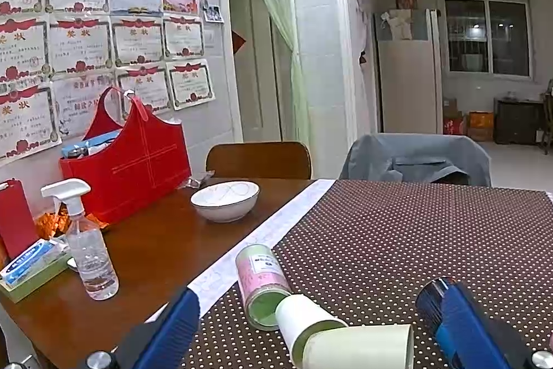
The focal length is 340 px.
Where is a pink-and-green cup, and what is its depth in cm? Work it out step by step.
Location: (261, 284)
Endpoints: (240, 292), (287, 282)
Size in pixels = sqrt((287 - 240)**2 + (292 - 282)**2) = 48 px
Actual size ~ 6.4 cm
Distance from the camera = focal length * actual size / size in pixels = 340 * 6.4 / 48 = 45.3 cm
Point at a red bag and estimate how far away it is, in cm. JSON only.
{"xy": [131, 160], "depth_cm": 87.5}
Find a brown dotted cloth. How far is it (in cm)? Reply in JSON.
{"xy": [372, 237], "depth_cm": 65.5}
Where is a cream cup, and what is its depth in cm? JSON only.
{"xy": [364, 359], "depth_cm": 28.4}
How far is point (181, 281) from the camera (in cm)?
55.5
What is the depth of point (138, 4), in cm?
101.8
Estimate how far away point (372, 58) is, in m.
3.476
